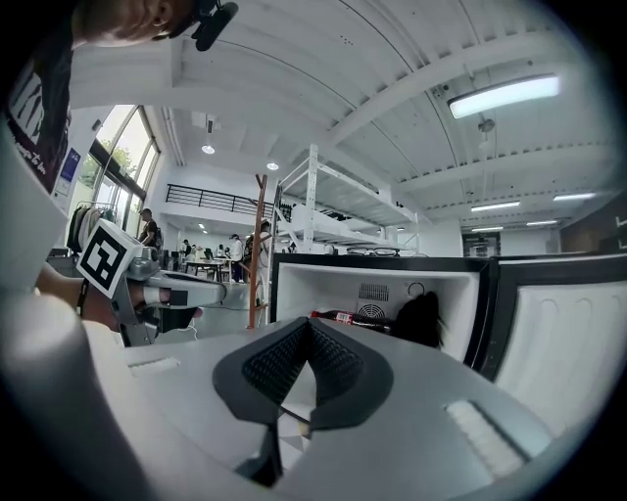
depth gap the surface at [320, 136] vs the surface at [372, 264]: 144.0 cm
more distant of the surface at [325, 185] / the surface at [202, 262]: the surface at [202, 262]
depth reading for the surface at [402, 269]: 21.3 cm
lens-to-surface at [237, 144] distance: 396.1 cm
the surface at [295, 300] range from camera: 36.9 cm
